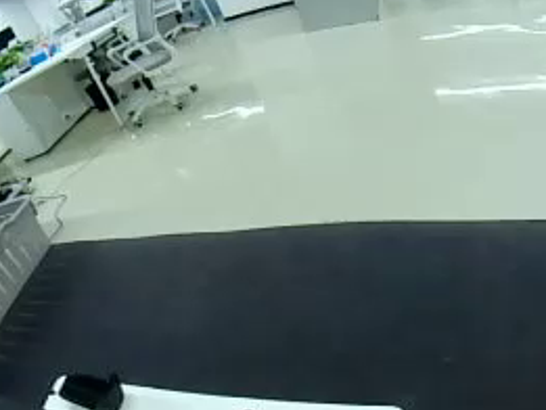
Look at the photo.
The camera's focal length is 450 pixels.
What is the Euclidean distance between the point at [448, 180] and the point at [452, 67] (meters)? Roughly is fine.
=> That's roughly 1.18 meters.
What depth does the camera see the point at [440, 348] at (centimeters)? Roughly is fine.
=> Close to 28 centimeters.
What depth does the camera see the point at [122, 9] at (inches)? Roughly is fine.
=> I'd estimate 182 inches.
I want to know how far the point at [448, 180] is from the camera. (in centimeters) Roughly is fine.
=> About 164 centimeters.
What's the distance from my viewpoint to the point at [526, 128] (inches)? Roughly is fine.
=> Depth: 70 inches.
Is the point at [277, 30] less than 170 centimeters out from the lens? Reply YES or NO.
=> NO.
